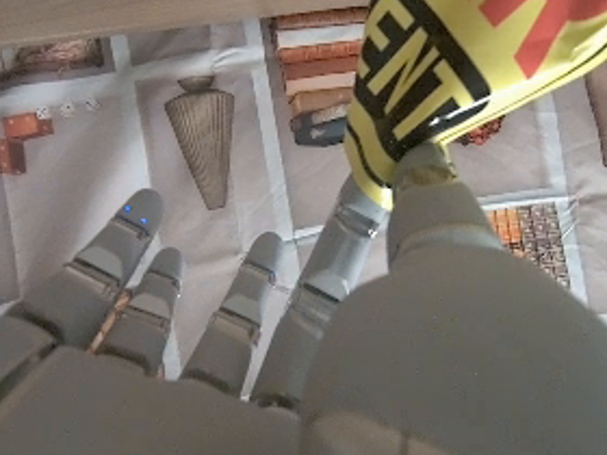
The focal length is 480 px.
How far is pixel (x=87, y=167) from where the picture was taken?
1. 0.834 m 2. 1.398 m 3. 0.497 m 4. 2.344 m
Answer: 3. 0.497 m
How far is pixel (x=226, y=105) from where the picture was taken?
1. 0.281 m 2. 0.539 m
Answer: 2. 0.539 m
How far is pixel (x=499, y=152) from where the picture was taken?
1. 0.623 m 2. 1.003 m
Answer: 1. 0.623 m
